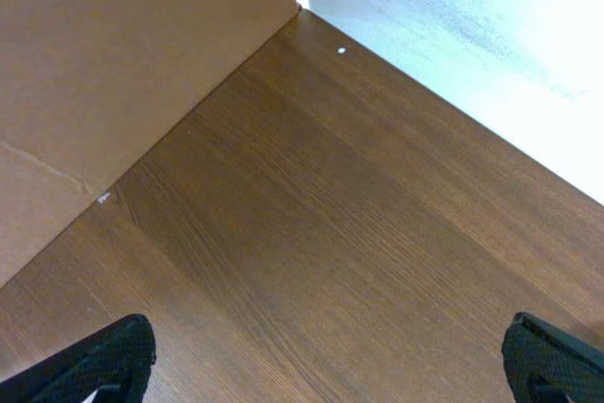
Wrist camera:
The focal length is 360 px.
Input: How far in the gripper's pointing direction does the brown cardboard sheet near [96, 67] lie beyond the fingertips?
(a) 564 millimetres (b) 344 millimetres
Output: (b) 344 millimetres
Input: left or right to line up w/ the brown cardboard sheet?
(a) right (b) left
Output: (b) left
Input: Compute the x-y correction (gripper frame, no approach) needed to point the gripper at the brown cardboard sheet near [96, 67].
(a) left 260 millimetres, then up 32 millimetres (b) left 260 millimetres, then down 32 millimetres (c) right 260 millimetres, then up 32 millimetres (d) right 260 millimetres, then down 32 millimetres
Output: (a) left 260 millimetres, then up 32 millimetres
